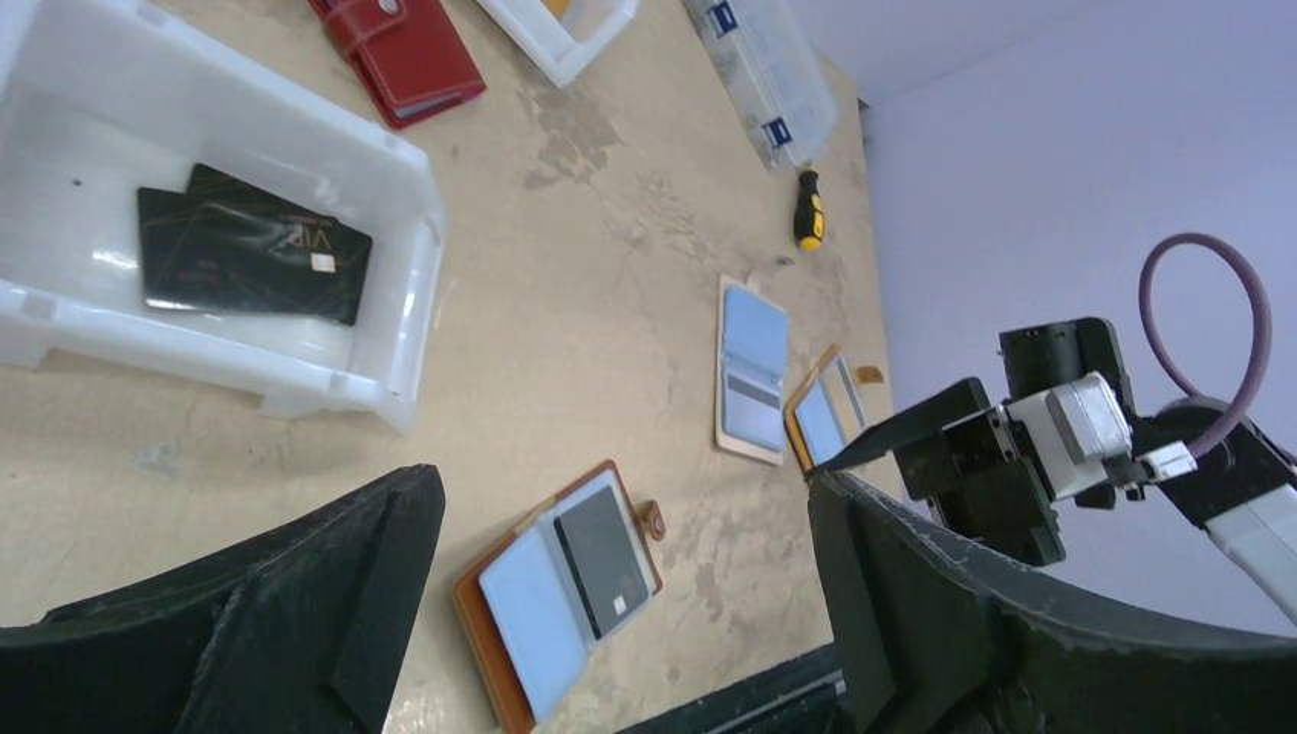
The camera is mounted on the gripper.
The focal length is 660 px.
Q1. Dragging a cursor across the photo from the right edge to the left edge, which would it pass first, the dark credit card near 263,260 or the screwdriver near 808,214?
A1. the screwdriver

Q2. Would pulling the dark credit card near 263,260 toward the screwdriver near 808,214 mean dragging it to the right in the image?
A2. yes

Q3. If a background remover erased everything farther away than the nearer of the dark credit card near 263,260 and the screwdriver near 808,214, would the dark credit card near 263,260 survive?
A3. yes

